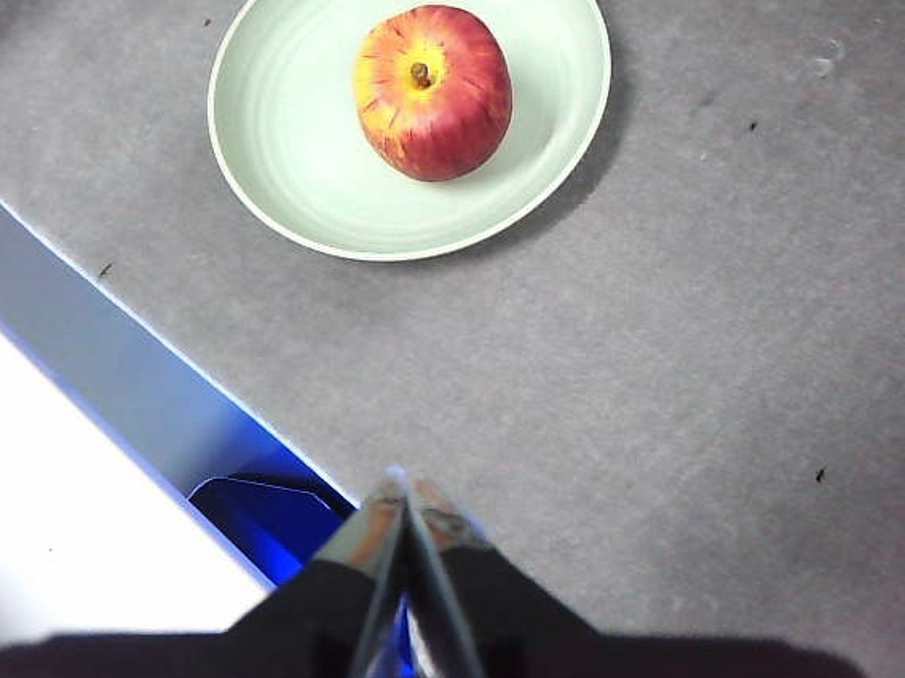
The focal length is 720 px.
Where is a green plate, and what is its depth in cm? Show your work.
Location: (296, 158)
Edges: (209, 117), (600, 117)
Size in the image = 600 - 209 = 391 px
Physical size: about 19.1 cm
Distance from the camera = focal length * physical size / size in the image = 720 * 19.1 / 391 = 35.2 cm
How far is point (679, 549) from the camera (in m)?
0.292
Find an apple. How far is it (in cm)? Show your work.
Location: (431, 69)
Edges: (406, 12), (460, 174)
Size in the image = sqrt((460 - 406)^2 + (174 - 12)^2) = 171 px
Physical size: about 7.1 cm
Distance from the camera = focal length * physical size / size in the image = 720 * 7.1 / 171 = 29.9 cm
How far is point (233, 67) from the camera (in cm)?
37.7
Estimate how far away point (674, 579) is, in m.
0.289
